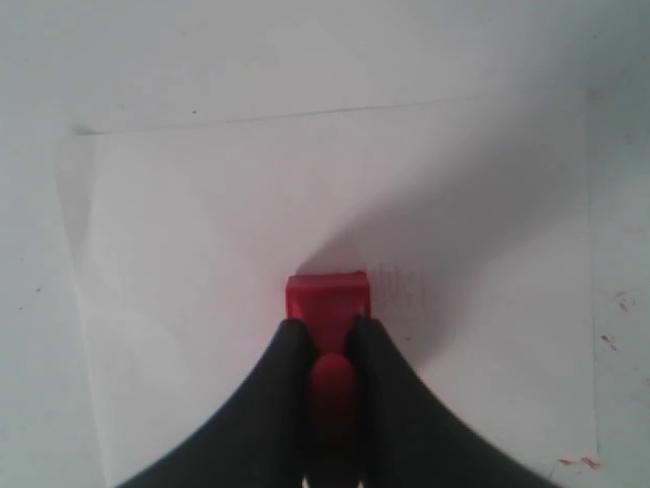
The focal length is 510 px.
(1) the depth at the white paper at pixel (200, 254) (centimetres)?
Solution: 12.7 centimetres
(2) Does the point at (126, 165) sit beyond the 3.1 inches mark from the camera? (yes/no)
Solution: Yes
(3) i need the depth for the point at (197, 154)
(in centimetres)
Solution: 12.2 centimetres
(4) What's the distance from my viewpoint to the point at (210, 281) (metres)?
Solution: 0.128 metres
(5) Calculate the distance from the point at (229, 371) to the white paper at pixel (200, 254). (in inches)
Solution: 1.2 inches
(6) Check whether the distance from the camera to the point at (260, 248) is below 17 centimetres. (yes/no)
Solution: Yes
